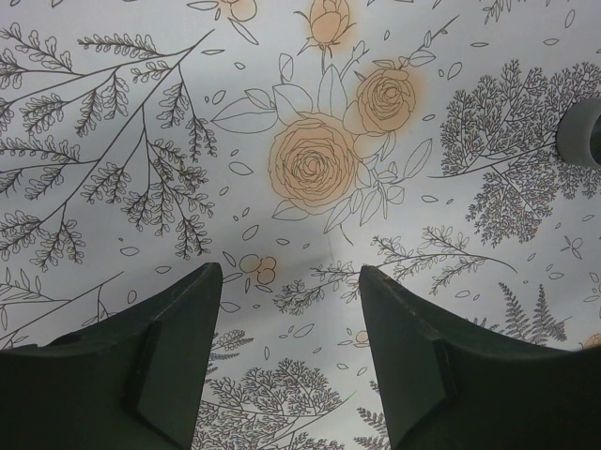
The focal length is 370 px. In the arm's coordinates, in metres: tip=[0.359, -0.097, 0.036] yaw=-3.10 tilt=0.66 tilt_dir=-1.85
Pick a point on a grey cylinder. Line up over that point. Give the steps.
Grey cylinder: at (578, 133)
Spot straight below the gripper: (280, 258)
Gap right in the image ≈ 0.138 m
Gap up in the image ≈ 0.055 m
Image right, in the arm's axes = (cos(yaw), sin(yaw)) = (cos(-3.10), sin(-3.10)) = (-0.999, -0.042)
Image up, in the arm's axes = (-sin(yaw), cos(yaw)) = (0.042, -0.999)
Move = gap right · image right + gap up · image up = 0.138 · (-0.999, -0.042) + 0.055 · (0.042, -0.999) = (-0.136, -0.061) m
Goal = tip + move = (0.359, -0.097) + (-0.136, -0.061) = (0.223, -0.158) m
Distance to move = √((-0.136)² + (-0.061)²) = 0.149 m
Lined up already (within 0.02 m)? 0.149 ≥ 0.02, so no
